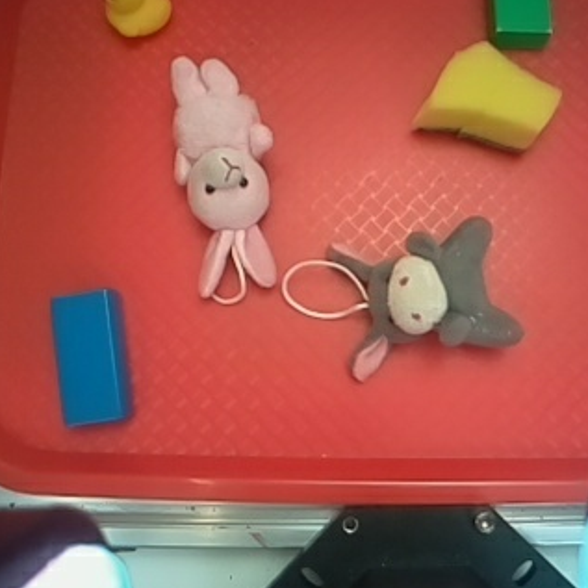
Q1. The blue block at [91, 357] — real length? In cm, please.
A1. 6.3 cm

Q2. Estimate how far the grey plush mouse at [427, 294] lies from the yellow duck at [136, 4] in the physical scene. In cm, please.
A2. 21.4 cm

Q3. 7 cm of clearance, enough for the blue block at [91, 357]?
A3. Yes

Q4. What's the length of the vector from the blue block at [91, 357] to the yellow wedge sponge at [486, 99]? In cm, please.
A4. 22.4 cm

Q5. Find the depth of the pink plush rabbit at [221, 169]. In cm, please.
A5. 27.5 cm

